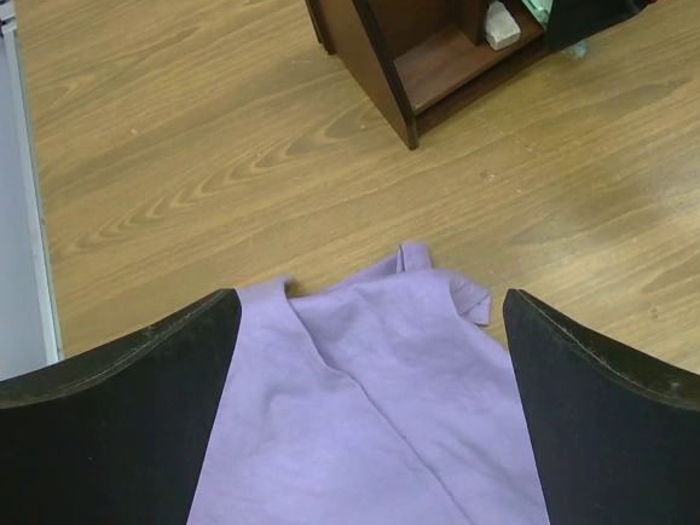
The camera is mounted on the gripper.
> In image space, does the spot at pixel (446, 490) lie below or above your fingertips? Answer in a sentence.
In the picture, the spot at pixel (446, 490) is below the fingertips.
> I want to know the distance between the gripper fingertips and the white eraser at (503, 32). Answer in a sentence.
The white eraser at (503, 32) is located 263mm from the end effector's fingertips.
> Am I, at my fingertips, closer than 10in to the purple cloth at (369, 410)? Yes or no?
yes
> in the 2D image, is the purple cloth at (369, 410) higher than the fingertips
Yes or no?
No.
